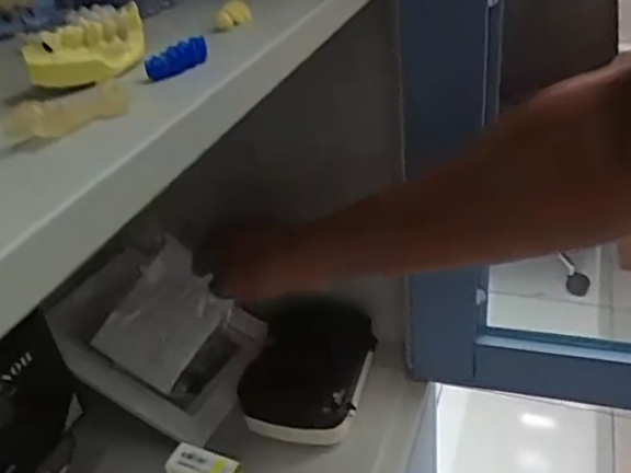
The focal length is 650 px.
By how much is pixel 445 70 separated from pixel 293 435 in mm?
509

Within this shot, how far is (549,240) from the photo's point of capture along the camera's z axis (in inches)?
16.58

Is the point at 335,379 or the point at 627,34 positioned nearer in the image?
the point at 335,379

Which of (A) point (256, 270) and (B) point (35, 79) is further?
(A) point (256, 270)

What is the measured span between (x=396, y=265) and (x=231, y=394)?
0.863 feet

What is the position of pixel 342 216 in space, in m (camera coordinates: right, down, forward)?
(0.020, -0.015, 0.488)

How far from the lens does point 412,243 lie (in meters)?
0.460

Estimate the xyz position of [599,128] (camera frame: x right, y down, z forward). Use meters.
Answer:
(0.154, -0.059, 0.353)

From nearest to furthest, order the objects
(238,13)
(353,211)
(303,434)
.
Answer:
(238,13) → (353,211) → (303,434)

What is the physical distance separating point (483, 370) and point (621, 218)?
11.06 inches

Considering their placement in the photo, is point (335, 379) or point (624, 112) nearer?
point (624, 112)

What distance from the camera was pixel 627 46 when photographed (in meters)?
1.837

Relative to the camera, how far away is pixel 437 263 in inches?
18.04

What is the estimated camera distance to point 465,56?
2.755 ft

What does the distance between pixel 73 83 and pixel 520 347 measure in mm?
477

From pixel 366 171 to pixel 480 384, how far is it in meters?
0.242

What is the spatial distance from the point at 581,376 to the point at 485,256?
0.760ft

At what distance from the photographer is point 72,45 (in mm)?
271

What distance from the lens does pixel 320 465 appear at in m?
0.571

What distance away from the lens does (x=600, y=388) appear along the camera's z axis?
0.599 meters

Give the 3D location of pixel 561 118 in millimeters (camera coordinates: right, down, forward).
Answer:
(138, -66, 365)

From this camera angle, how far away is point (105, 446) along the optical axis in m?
0.645

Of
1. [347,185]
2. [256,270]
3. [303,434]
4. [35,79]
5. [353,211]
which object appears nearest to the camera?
[35,79]
